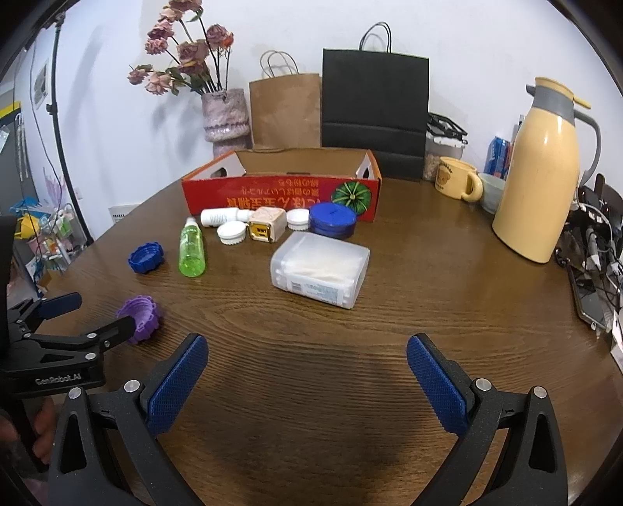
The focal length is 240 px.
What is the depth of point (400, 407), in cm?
14.5
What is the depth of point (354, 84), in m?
0.430
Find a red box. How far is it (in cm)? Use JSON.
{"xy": [288, 180], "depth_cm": 33.0}
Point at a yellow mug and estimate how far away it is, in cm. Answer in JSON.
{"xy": [457, 180], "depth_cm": 42.9}
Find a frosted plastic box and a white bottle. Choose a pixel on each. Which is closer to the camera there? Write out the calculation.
Frosted plastic box: pixel (319, 267), depth ≈ 21.6 cm
White bottle: pixel (210, 216), depth ≈ 33.9 cm
Depths: 21.6 < 33.9
Closer: frosted plastic box
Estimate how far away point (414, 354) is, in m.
0.099
